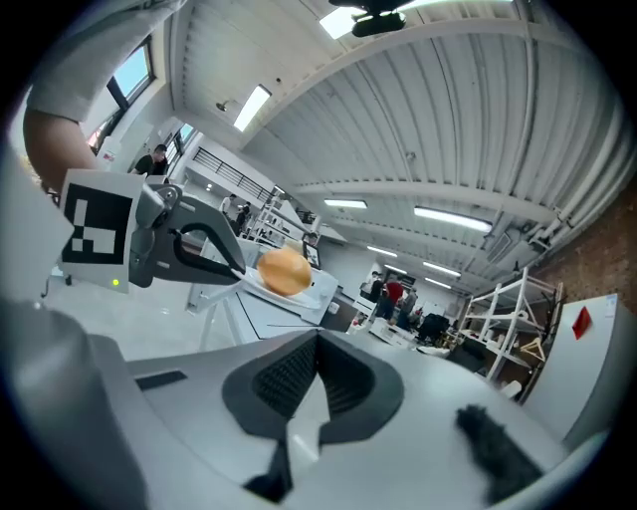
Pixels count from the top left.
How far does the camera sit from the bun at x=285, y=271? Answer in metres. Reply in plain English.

The distance between the camera and the bun at x=285, y=271 comes out to 0.19 m.

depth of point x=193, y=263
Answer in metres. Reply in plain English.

The distance between the lens and point x=193, y=263 is 0.13 m.

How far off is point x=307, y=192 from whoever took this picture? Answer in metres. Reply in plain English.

The depth of point x=307, y=192 is 3.81 m.

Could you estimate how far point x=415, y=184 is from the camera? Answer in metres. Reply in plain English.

The distance from the camera to point x=415, y=184 is 1.98 m.

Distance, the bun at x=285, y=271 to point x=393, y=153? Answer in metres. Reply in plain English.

The bun at x=285, y=271 and point x=393, y=153 are 2.33 m apart.

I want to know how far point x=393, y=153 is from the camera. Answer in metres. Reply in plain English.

Relative to the camera, point x=393, y=153 sits at a depth of 1.72 m.

